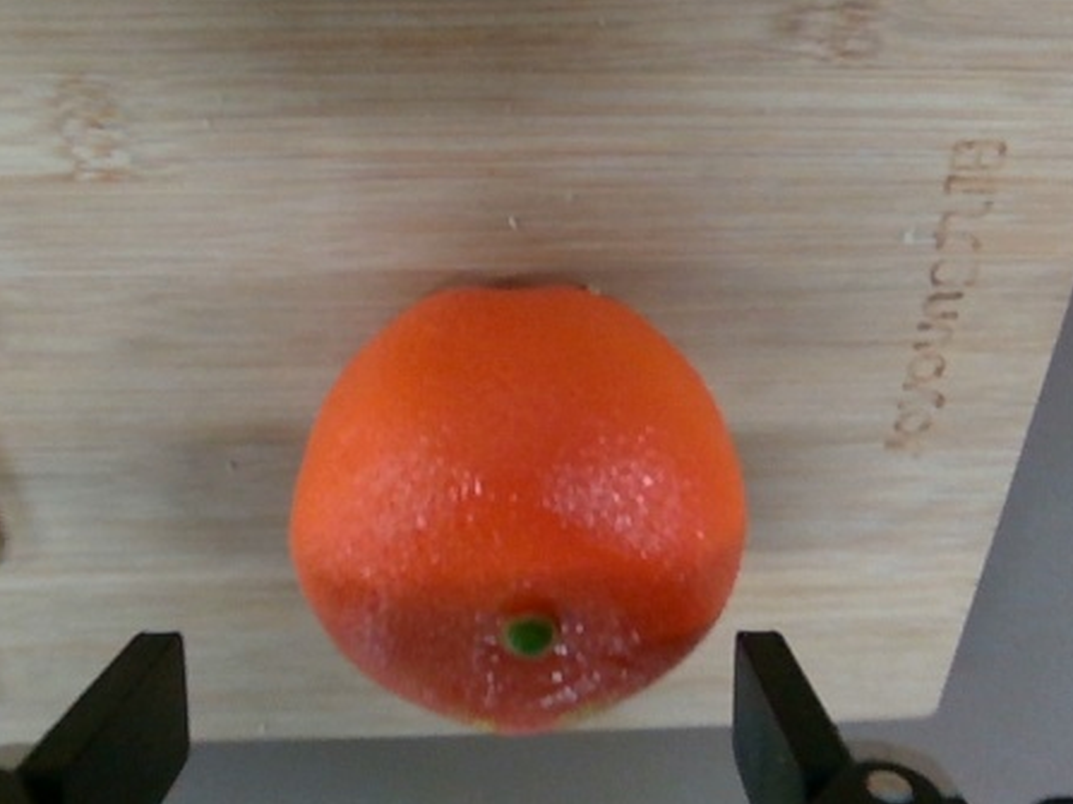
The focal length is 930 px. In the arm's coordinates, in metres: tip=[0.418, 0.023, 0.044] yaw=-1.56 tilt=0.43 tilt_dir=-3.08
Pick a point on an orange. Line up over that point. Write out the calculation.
Orange: at (519, 502)
Going straight down, the gripper lands at: (466, 513)
Error right in the picture: about 0.011 m
Error up in the picture: about 0.049 m
Picture right, in the arm's axes = (cos(yaw), sin(yaw)) = (cos(-1.56), sin(-1.56)) = (0.011, -1.000)
Picture up, in the arm's axes = (-sin(yaw), cos(yaw)) = (1.000, 0.011)
Move = error right * picture right + error up * picture up = 0.011 * (0.011, -1.000) + 0.049 * (1.000, 0.011) = (0.049, -0.010) m
New position = tip + move = (0.418, 0.023) + (0.049, -0.010) = (0.467, 0.013) m
Distance to move = sqrt(0.049^2 + (-0.010)^2) = 0.050 m
Already lined up (within 0.02 m)? 0.050 >= 0.02, so no
